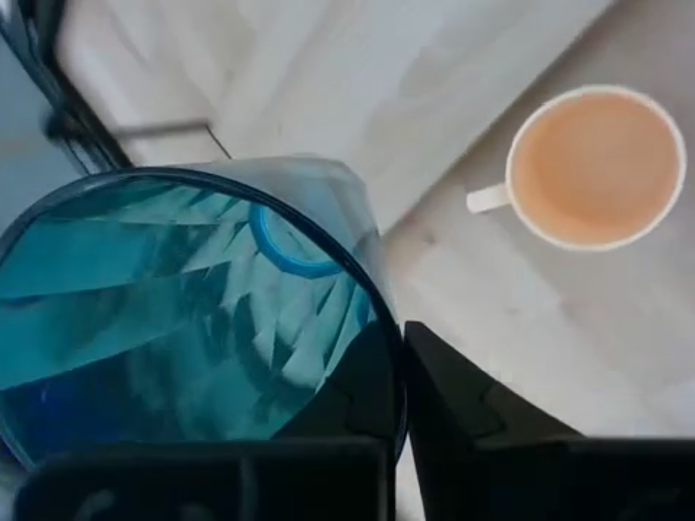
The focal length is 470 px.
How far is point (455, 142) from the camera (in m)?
0.324
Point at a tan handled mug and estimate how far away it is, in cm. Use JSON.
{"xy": [597, 165], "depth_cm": 26.8}
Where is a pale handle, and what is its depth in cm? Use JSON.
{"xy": [487, 200], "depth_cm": 29.0}
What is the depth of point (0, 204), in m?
2.740
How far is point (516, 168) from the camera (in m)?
0.269
